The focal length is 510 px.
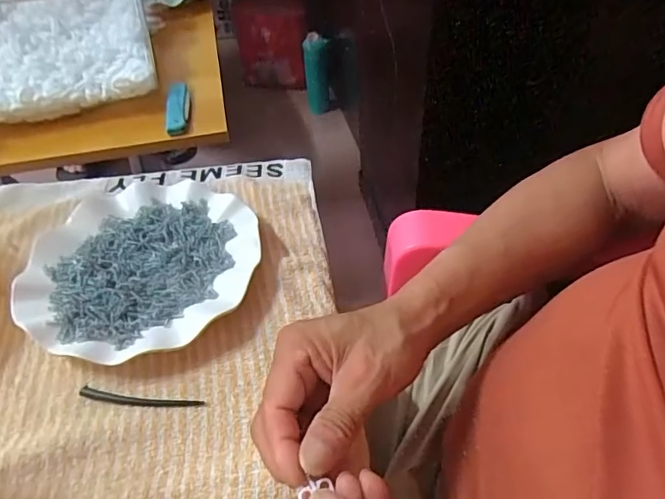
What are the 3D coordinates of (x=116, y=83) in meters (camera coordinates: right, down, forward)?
(-0.248, -0.191, 0.591)

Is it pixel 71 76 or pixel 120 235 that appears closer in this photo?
pixel 120 235

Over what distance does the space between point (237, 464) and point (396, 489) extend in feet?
0.374

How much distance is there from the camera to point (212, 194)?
46.9 centimetres

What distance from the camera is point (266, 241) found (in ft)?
1.447

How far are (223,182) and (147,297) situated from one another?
0.152 metres

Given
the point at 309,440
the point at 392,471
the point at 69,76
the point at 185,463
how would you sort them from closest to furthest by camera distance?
the point at 309,440 < the point at 185,463 < the point at 392,471 < the point at 69,76

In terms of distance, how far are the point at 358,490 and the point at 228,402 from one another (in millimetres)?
126

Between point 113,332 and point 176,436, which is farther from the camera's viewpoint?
point 113,332

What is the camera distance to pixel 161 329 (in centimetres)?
38.0

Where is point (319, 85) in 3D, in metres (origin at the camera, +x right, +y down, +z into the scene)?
(-0.038, -0.468, 1.446)

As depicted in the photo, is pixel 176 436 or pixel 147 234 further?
pixel 147 234

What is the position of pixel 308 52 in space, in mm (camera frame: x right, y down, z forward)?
(-66, -541, 1392)

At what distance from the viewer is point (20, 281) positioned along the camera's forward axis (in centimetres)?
40.2

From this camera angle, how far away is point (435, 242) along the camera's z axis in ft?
1.592

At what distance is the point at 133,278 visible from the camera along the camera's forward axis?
0.411 meters

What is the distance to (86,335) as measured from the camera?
0.369 m

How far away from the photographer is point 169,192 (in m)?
0.474

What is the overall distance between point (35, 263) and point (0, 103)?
0.253 m

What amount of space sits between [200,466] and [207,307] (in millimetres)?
116

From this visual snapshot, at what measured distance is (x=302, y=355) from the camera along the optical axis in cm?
28.5

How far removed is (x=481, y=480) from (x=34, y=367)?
315mm

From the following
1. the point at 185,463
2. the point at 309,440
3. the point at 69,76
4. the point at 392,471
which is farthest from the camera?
the point at 69,76
